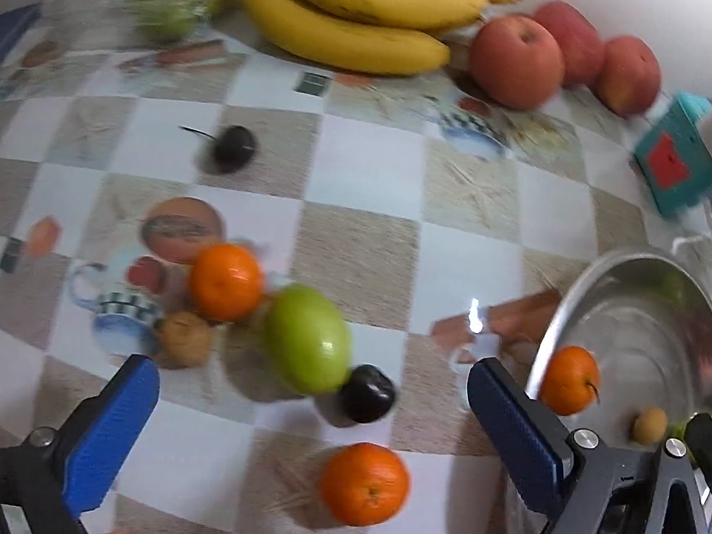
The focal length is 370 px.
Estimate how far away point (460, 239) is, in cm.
19.5
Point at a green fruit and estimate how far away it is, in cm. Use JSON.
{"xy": [305, 331], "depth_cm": 14.7}
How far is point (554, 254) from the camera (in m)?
0.19
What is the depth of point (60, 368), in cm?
17.0
